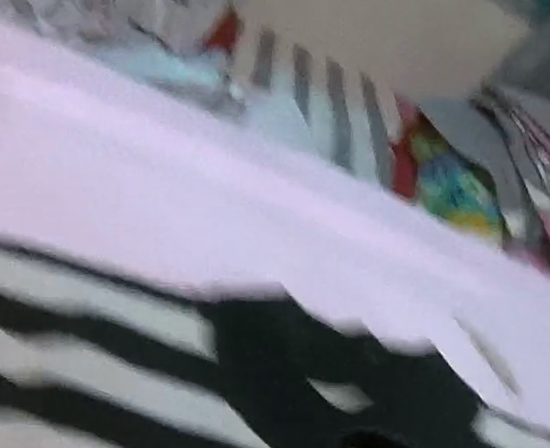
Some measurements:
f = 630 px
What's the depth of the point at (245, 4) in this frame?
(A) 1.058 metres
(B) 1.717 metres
B
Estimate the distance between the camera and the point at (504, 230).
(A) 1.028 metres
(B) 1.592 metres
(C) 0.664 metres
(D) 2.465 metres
A
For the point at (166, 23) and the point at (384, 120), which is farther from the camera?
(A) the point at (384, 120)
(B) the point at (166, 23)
A
